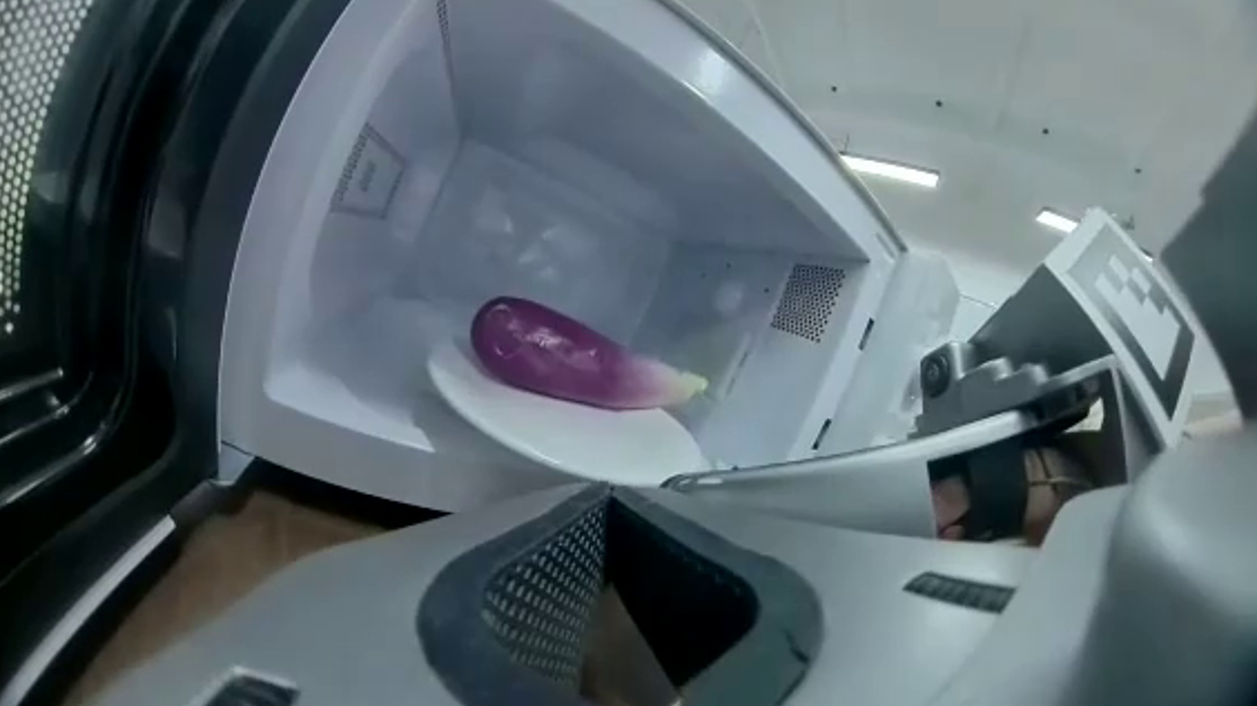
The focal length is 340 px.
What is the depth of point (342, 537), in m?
0.10
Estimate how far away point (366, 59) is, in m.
0.08
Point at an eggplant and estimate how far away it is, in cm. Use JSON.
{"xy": [536, 348], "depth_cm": 16.2}
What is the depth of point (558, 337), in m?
0.17
